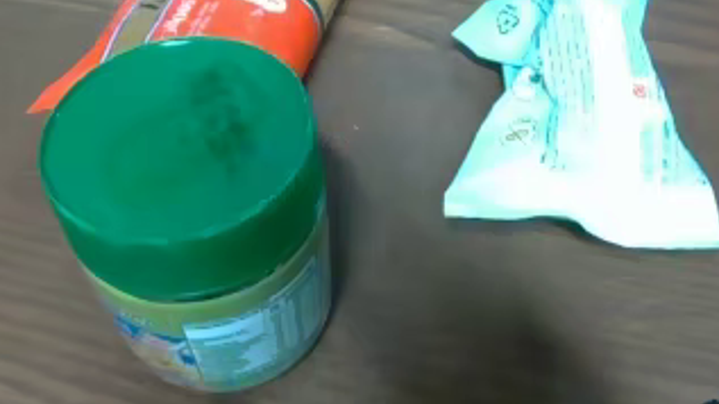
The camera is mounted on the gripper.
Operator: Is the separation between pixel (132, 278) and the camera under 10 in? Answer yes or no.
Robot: yes
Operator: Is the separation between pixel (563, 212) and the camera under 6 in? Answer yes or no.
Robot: no
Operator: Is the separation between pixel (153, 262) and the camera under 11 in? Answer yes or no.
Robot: yes
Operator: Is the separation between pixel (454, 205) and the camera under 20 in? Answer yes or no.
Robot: yes
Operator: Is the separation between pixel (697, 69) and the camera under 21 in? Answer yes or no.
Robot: yes
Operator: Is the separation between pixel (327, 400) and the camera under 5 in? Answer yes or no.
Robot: no
